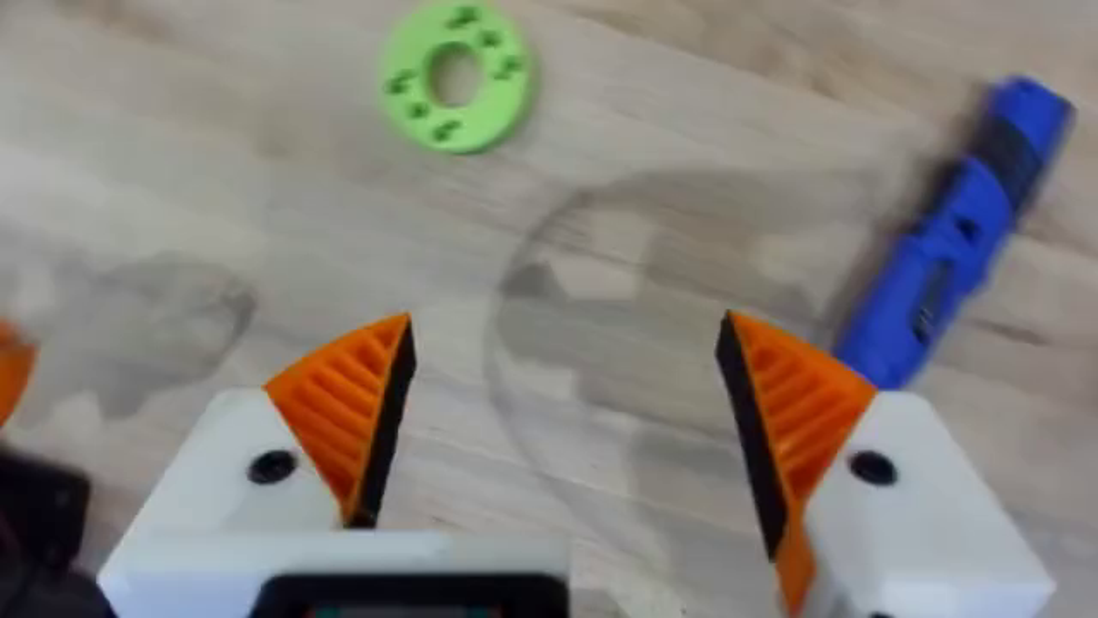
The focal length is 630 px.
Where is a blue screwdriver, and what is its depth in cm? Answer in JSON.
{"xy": [944, 258], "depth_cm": 34.9}
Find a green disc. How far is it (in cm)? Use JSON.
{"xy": [457, 76], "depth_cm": 38.6}
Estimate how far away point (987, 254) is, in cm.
35.1
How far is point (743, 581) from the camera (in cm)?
42.5
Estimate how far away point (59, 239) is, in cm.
41.6
